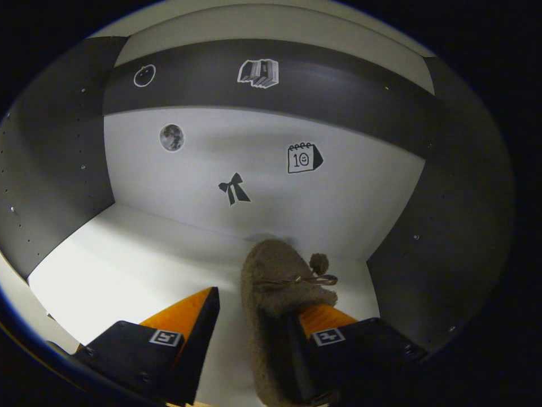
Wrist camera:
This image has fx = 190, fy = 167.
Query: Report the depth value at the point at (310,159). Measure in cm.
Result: around 20 centimetres
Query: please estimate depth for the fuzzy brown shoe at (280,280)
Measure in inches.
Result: around 5 inches
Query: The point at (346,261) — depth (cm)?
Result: around 27 centimetres
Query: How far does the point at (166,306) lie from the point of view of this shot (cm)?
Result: around 14 centimetres
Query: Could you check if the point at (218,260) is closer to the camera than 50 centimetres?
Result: yes
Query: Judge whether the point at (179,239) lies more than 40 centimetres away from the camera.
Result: no
